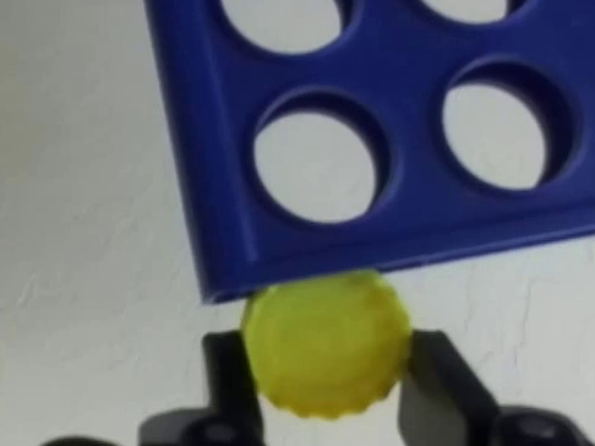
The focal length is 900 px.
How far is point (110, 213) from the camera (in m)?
0.374
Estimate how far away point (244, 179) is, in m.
0.146
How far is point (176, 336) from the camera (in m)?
0.371
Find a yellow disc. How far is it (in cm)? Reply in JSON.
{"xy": [328, 327], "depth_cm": 15.5}
